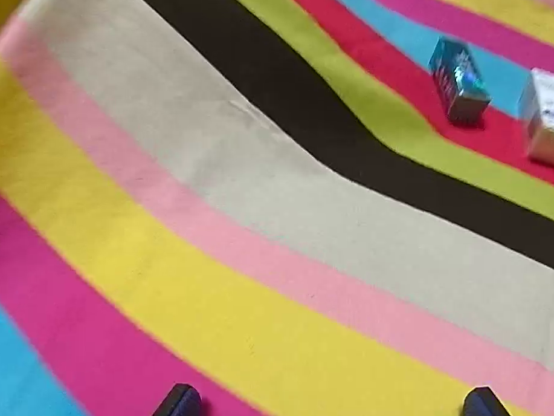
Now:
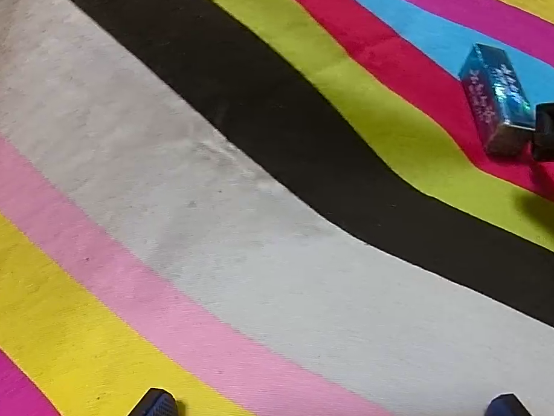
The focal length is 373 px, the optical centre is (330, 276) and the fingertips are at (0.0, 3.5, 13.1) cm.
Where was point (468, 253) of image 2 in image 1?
[432, 193]
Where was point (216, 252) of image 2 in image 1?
[240, 179]
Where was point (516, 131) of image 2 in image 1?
[469, 101]
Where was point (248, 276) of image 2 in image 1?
[264, 197]
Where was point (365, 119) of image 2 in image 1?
[353, 95]
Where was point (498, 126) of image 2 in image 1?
[454, 97]
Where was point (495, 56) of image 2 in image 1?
[456, 46]
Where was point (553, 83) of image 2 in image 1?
[516, 77]
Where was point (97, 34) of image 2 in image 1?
[156, 19]
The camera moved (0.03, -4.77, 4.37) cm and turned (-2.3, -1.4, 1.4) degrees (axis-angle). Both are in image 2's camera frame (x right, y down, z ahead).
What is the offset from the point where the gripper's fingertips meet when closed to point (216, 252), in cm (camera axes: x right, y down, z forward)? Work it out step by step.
In image 1: (240, 179)
Lens distortion: small
Without the rotation = (240, 179) rotated by (2.3, 1.4, -1.4) degrees = (246, 166)
Parallax in y = 166 - 252 = -86 px
Pixels from centre = 166 - 276 = -110 px
Depth = (focal length × move down - pixels from centre × move ahead) / parallax = (373 × (-4.77) - (-110) × 4.37) / (-86) = (-1779.21 - (-480.7)) / (-86) = -1298.51 / (-86) = 15.1 cm
Right of the camera ≈ -4.8 cm
Down from the camera ≈ -1.0 cm
Offset = (right, down, depth) - fingertips = (-4.8, -1.0, 15.1) - (0.0, 3.5, 13.1) = (-4.8, -4.5, 2.0) cm
Between the fingers? no
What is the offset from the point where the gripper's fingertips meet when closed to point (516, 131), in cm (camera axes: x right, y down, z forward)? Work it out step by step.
In image 1: (469, 101)
Lens distortion: too large to triangulate
Estimated depth ≈ 17.4 cm
Right of the camera ≈ 10.2 cm
Down from the camera ≈ -7.9 cm
Offset = (right, down, depth) - fingertips = (10.2, -7.9, 17.4) - (0.0, 3.5, 13.1) = (10.2, -11.4, 4.3) cm
Between the fingers? no
